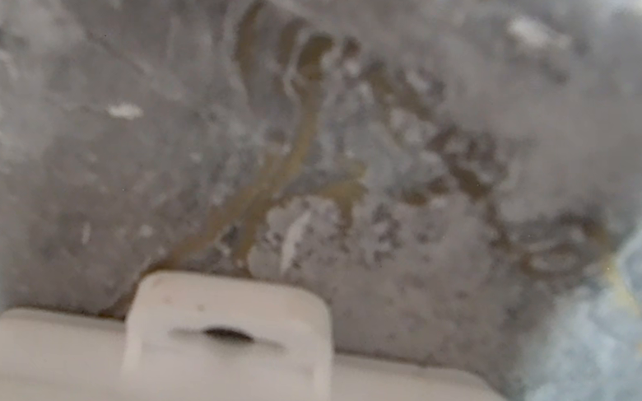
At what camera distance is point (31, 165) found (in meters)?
0.059

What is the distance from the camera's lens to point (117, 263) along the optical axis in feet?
0.232

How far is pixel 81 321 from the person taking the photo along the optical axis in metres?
0.073

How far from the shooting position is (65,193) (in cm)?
6.2

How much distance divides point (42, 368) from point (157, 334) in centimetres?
1.5

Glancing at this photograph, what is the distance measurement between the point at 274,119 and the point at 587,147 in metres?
0.029

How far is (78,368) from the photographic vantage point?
0.219 feet

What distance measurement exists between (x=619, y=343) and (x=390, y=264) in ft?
0.099

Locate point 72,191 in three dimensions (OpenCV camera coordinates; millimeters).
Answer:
(-30, -1, 62)

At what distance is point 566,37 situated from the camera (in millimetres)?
49

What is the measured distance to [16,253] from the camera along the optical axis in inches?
2.76

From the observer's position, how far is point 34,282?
75 millimetres

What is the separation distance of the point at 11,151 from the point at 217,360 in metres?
0.034

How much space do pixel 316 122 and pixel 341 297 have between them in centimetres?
2.7

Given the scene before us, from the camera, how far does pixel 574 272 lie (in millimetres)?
67

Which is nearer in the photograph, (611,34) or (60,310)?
(611,34)

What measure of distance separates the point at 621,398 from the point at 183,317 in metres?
0.060

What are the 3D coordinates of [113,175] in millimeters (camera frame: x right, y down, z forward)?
(-24, -3, 60)

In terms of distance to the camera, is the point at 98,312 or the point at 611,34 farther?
the point at 98,312

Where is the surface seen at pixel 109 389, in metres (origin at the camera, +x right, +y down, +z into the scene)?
(-0.027, 0.022, 0.066)
